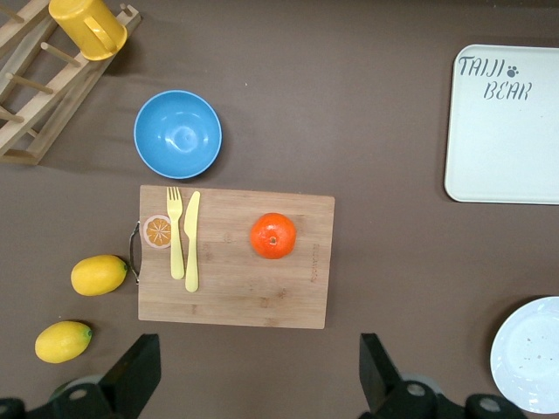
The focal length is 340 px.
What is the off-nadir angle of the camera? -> 5°
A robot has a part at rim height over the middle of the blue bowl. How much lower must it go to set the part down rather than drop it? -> 3.6 centimeters
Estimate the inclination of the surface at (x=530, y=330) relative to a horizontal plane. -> 3°
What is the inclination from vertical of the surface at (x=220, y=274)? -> 89°
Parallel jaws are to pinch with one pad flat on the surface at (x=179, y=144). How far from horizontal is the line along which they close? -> 85°
